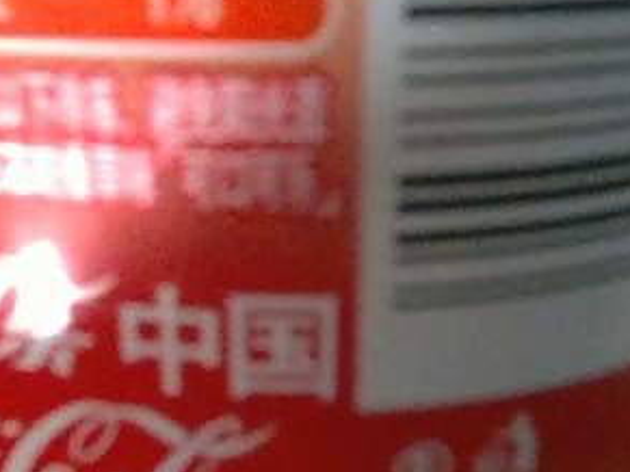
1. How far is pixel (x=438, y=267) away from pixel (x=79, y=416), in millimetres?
24 mm.
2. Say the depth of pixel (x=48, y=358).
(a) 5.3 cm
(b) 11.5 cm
a
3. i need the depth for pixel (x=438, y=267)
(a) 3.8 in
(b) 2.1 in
b
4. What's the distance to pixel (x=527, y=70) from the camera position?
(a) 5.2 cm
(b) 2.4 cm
a
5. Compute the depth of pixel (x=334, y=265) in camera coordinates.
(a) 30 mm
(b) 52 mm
b
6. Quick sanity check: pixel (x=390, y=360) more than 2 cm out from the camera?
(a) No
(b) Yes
b
